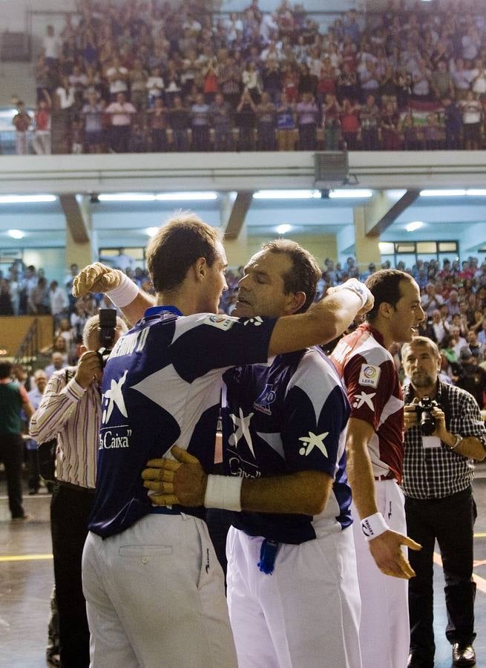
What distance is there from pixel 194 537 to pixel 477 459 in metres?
3.24

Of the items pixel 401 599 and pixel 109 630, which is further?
pixel 401 599

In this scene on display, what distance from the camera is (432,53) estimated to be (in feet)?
78.0

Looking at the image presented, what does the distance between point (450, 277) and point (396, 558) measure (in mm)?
19459

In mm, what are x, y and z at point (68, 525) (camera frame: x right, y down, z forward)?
(-943, 1033, 4152)

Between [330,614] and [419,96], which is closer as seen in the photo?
[330,614]

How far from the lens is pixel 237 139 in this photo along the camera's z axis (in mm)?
20172

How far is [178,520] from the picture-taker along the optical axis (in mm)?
2109

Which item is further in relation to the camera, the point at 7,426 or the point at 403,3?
the point at 403,3

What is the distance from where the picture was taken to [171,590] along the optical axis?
203 cm

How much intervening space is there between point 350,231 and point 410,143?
6.22m

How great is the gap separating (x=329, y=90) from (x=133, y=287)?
2009 cm

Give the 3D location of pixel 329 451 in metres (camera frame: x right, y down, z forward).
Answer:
(0.26, 0.35, 2.29)

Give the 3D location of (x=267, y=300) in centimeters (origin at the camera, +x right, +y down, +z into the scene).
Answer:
(8, -11, 260)

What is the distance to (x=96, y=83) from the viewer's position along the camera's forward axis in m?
21.7

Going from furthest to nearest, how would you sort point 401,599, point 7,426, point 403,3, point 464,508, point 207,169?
point 403,3 > point 207,169 > point 7,426 > point 464,508 > point 401,599

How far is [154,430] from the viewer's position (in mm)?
2141

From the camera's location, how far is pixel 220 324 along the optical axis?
216 cm

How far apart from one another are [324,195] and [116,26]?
30.3ft

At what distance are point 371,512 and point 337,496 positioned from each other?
375 millimetres

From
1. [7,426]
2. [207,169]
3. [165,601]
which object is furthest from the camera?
[207,169]

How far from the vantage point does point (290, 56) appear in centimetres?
2319

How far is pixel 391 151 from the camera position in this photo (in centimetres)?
2052
